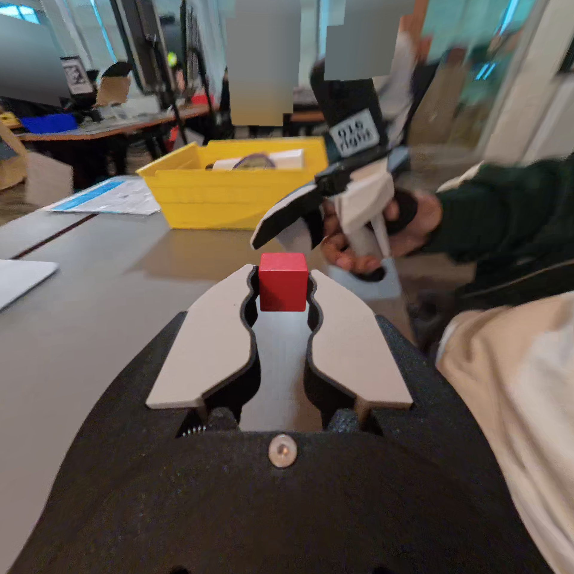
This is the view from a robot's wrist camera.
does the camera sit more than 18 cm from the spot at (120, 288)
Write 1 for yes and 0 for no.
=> 1
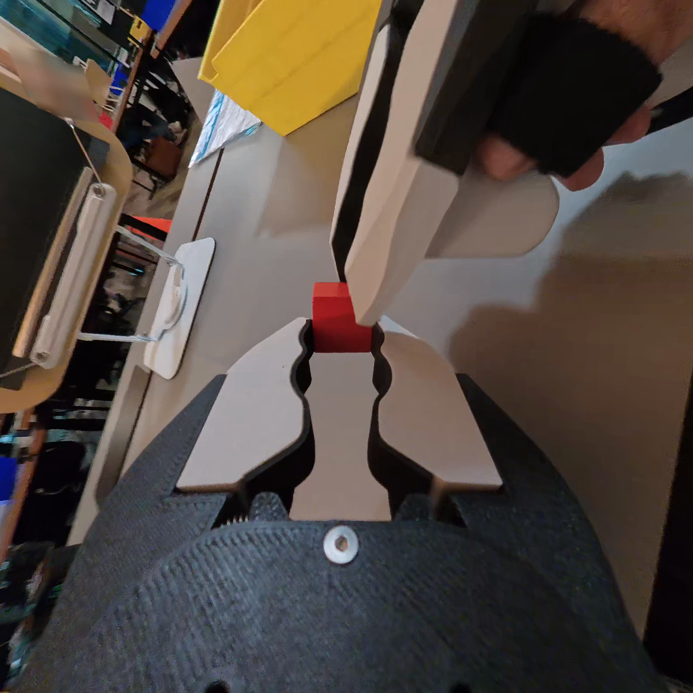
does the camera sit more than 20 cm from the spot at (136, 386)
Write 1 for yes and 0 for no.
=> 1
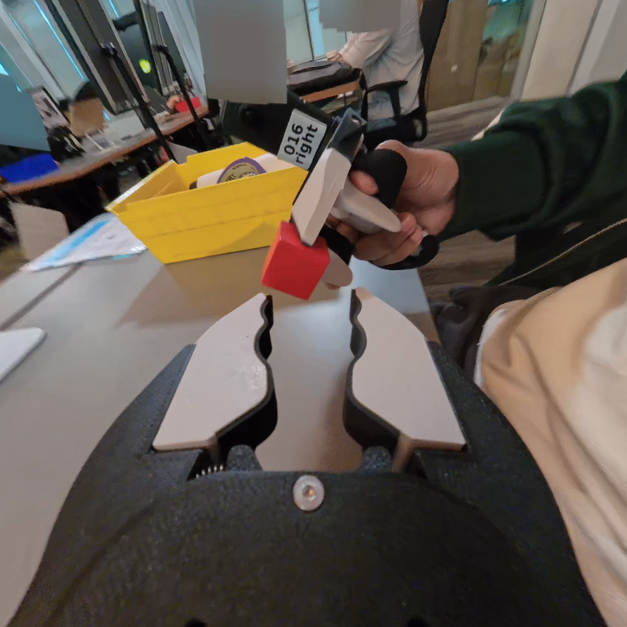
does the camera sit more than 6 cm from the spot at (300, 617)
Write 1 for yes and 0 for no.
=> 0
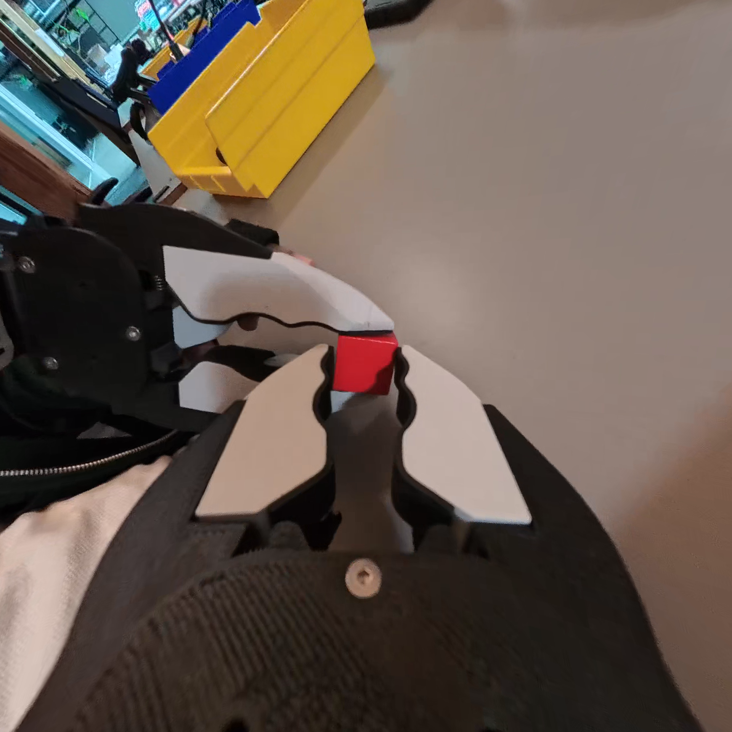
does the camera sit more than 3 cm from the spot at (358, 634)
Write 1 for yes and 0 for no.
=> 1
